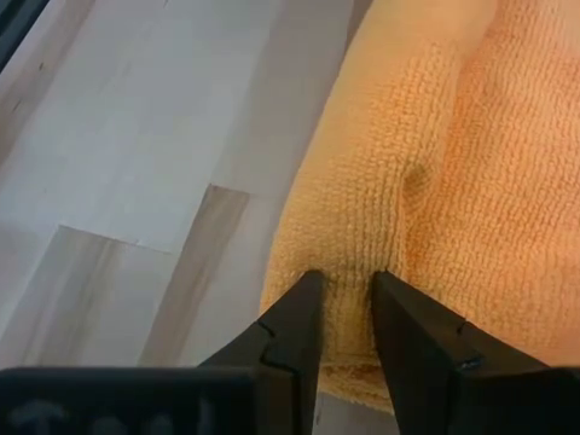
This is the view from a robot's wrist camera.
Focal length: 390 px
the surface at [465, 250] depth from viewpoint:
11.1 centimeters
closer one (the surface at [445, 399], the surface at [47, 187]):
the surface at [445, 399]
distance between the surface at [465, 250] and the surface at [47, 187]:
13.5 centimeters
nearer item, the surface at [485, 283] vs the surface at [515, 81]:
the surface at [485, 283]
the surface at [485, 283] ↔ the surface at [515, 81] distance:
7.2 centimeters
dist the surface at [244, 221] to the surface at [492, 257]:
7.5 centimeters
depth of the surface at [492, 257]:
11.0 centimeters
